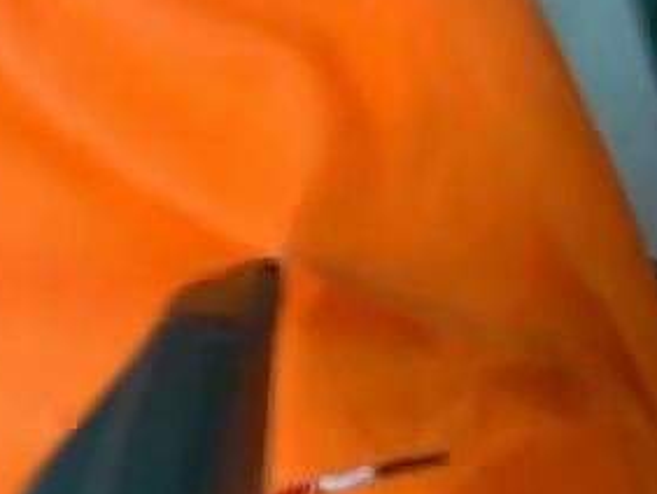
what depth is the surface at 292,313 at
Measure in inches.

4.2 in

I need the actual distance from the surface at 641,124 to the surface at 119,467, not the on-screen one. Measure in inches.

4.3 in

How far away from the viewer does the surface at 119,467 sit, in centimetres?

6.8 cm

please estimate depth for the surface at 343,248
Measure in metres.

0.105 m

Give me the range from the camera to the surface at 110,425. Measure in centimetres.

7.2 cm

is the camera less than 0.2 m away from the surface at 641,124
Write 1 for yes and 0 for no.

1

